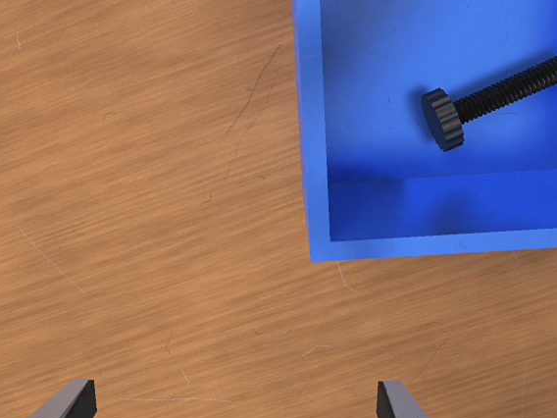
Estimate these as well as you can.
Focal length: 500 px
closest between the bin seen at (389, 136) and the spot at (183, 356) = bin seen at (389, 136)
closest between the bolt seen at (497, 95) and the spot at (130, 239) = bolt seen at (497, 95)
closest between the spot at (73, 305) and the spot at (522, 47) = spot at (522, 47)
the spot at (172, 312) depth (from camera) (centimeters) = 19
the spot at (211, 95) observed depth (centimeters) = 17
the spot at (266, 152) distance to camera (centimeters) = 17
